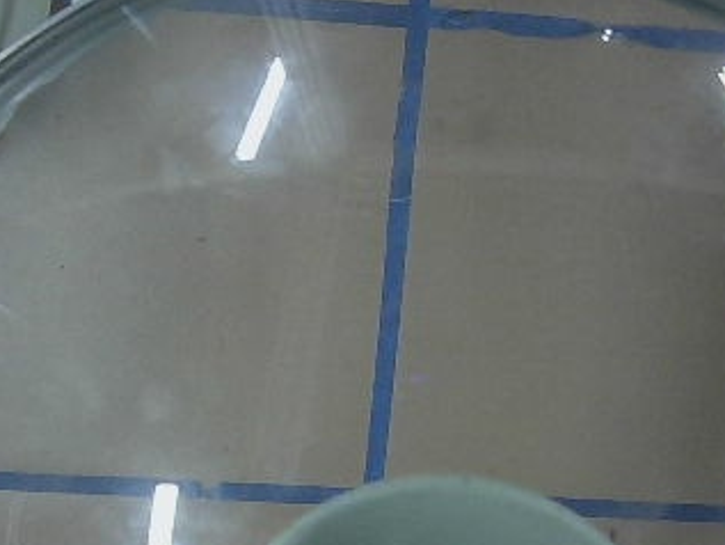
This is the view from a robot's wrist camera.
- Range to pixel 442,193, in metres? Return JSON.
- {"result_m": 0.502}
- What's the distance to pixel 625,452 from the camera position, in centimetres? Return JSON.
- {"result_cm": 53.8}
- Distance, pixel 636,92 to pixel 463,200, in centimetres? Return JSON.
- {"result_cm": 9.3}
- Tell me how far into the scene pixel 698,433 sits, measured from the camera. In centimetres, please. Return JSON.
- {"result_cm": 53.8}
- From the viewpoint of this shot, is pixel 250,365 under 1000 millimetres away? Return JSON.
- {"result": true}
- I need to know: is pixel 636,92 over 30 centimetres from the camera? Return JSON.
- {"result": true}
